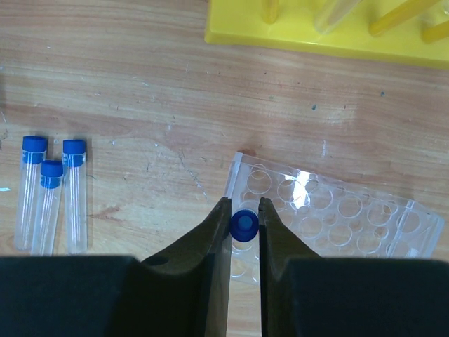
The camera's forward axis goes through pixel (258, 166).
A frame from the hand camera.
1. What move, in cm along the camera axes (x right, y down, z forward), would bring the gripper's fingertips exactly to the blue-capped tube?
(0.0, 0.6, -2.1)
